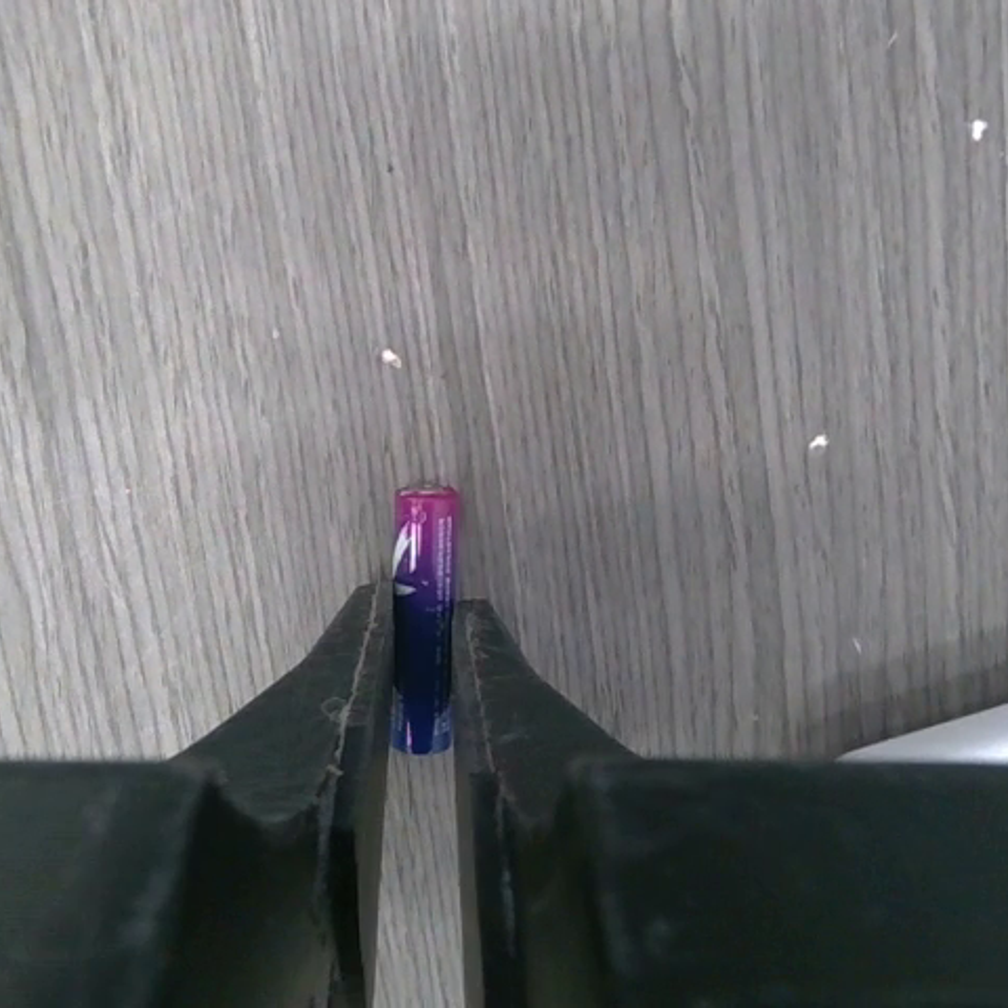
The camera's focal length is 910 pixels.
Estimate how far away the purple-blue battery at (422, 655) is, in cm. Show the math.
Actual span ≈ 4.2 cm
Edges: (420, 753), (427, 486)
Span in pixels = √((427 − 420)² + (753 − 486)²) = 267 px
Distance from the camera = focal length × actual span / span in pixels = 910 × 4.2 / 267 = 14.3 cm
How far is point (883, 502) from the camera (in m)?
0.154
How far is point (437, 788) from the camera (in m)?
0.158
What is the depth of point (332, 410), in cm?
14.7
